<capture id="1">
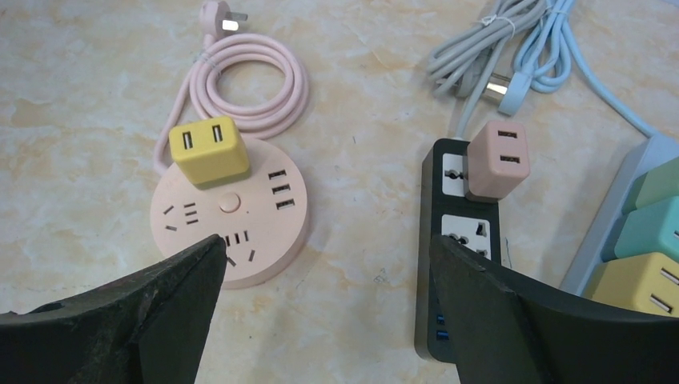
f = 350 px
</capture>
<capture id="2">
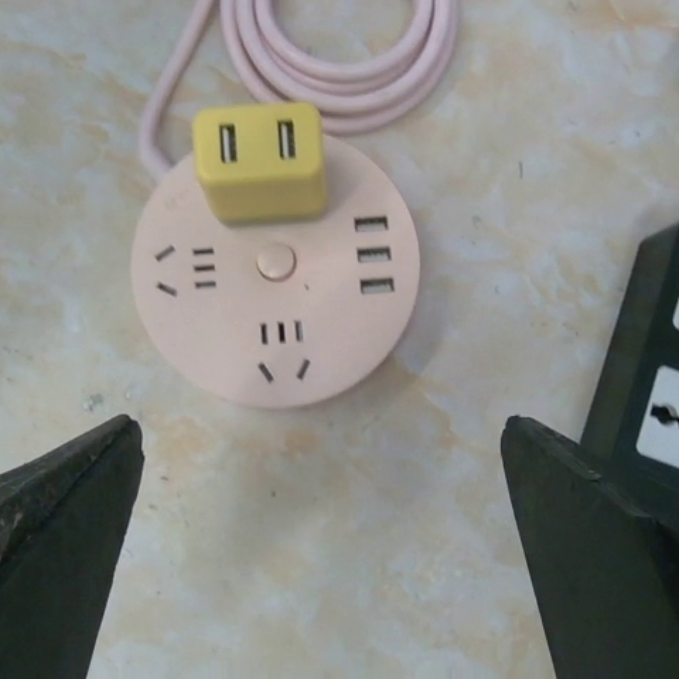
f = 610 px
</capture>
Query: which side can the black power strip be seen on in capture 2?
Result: right
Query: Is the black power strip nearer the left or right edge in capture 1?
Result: right
